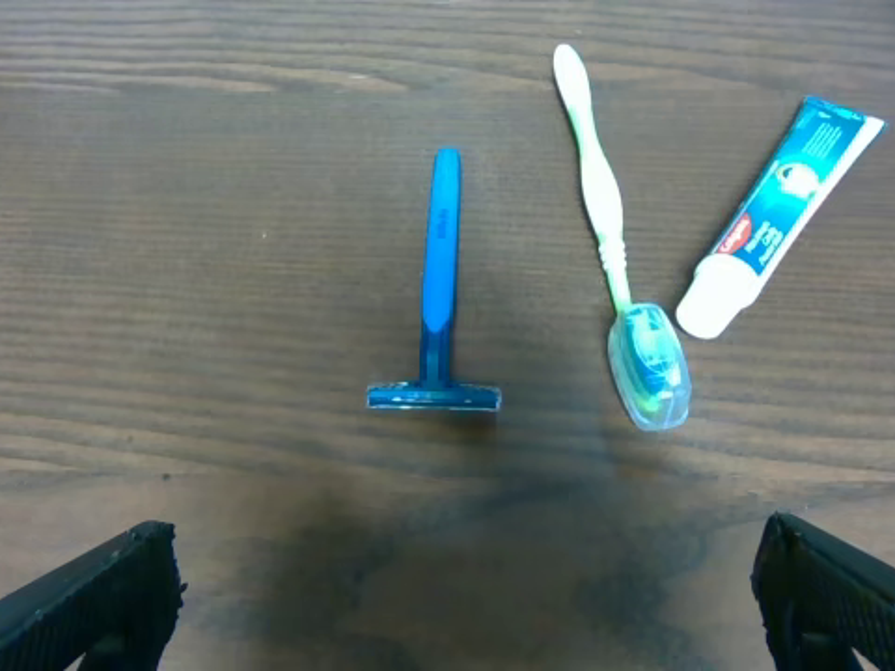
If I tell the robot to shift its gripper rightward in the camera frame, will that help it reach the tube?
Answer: Yes
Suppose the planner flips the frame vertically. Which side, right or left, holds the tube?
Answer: Right
